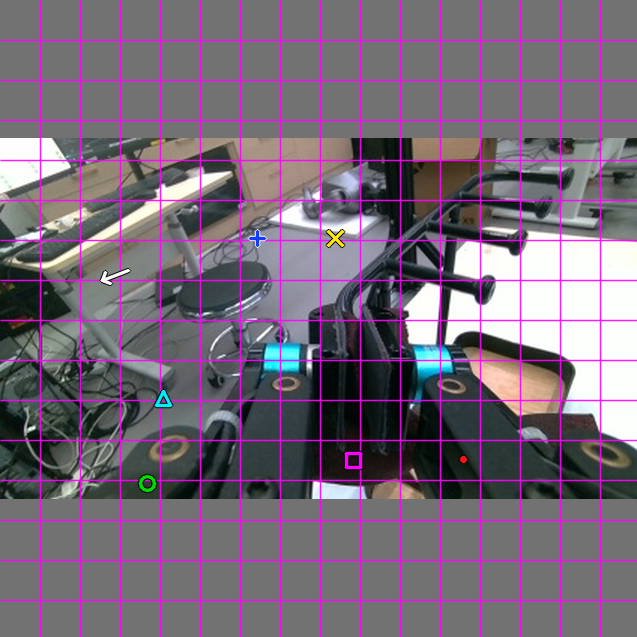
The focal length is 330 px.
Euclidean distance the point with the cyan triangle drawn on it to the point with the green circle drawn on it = 1.41 meters.
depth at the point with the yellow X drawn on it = 2.15 meters.
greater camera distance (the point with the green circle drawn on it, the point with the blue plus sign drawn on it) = The point with the blue plus sign drawn on it.
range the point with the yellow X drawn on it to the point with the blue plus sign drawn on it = 0.64 meters.
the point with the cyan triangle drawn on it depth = 1.30 meters.
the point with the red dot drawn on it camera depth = 0.05 meters.
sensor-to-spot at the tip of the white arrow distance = 1.38 meters.
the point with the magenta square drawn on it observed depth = 0.09 meters.
